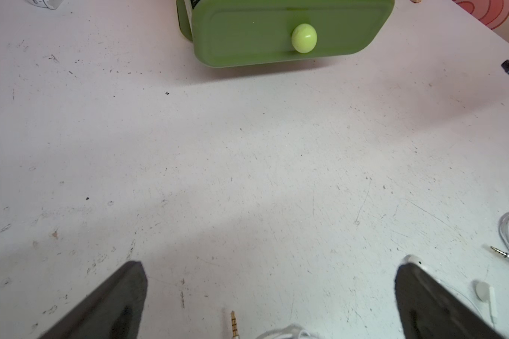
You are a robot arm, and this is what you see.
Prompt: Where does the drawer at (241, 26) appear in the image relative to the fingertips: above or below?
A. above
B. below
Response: A

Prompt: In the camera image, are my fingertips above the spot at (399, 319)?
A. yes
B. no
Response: A

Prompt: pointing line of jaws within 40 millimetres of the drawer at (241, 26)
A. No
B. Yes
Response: A

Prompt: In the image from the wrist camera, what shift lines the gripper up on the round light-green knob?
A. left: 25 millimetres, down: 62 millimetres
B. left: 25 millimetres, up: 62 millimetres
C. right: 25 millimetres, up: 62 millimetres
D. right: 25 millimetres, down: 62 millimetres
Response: C

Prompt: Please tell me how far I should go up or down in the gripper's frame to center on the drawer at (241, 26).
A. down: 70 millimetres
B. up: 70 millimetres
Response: B

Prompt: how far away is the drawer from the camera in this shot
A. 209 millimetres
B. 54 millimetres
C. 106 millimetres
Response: A

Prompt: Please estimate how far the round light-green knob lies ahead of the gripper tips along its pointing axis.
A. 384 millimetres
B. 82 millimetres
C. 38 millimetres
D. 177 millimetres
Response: D

